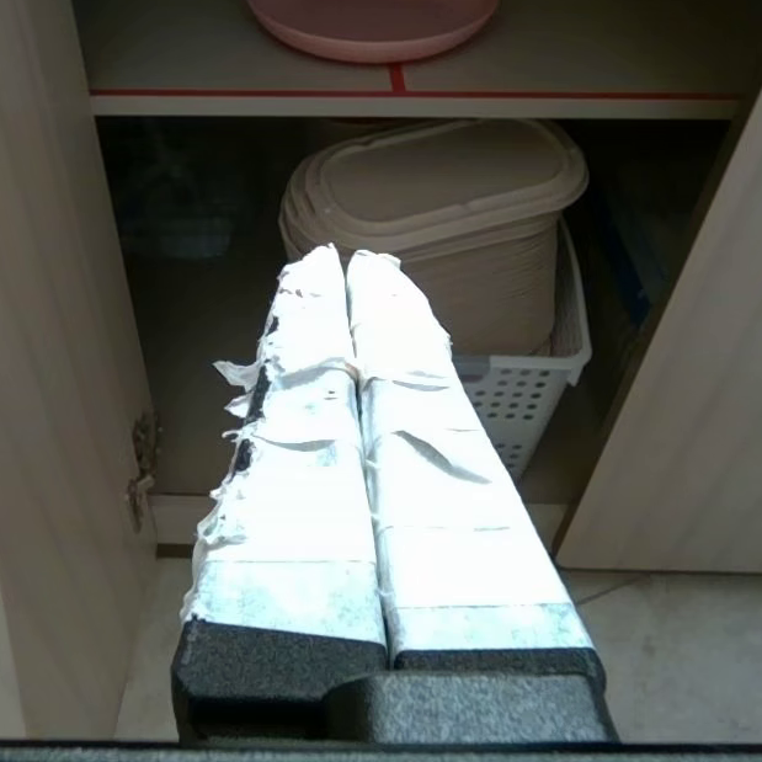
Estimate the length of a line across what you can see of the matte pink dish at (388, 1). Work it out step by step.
Real size ~ 19.1 cm
Edges: (248, 1), (497, 1)
Apparent size = 497 - 248 = 249 px
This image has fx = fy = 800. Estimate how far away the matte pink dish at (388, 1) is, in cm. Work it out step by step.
Depth = focal length * real size / apparent size = 800 * 19.1 / 249 = 61.4 cm
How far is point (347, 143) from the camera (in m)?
0.67
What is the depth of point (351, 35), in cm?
59.5
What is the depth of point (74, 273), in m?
0.51
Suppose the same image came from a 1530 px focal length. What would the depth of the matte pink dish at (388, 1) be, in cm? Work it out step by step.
Depth = focal length * real size / apparent size = 1530 * 19.1 / 249 = 117.4 cm
